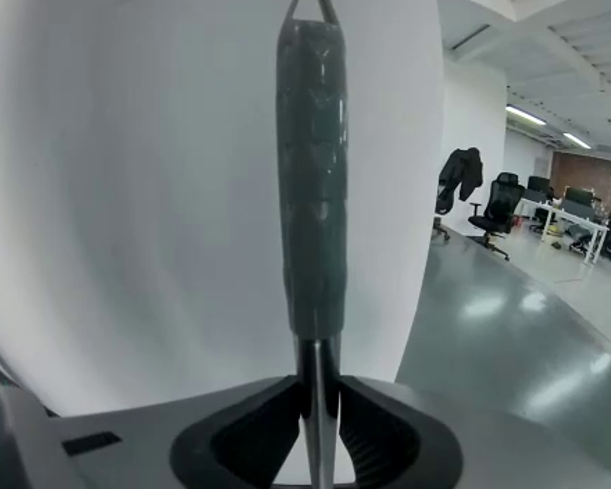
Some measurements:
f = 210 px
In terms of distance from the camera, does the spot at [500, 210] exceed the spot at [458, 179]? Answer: yes
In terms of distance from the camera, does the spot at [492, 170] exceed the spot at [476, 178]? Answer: yes
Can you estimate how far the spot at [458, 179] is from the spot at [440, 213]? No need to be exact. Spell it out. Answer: forty-seven centimetres
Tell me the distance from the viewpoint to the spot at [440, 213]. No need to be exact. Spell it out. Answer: two hundred thirty-five centimetres
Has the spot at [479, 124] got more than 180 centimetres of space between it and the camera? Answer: yes
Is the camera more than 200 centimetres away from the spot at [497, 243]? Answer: yes
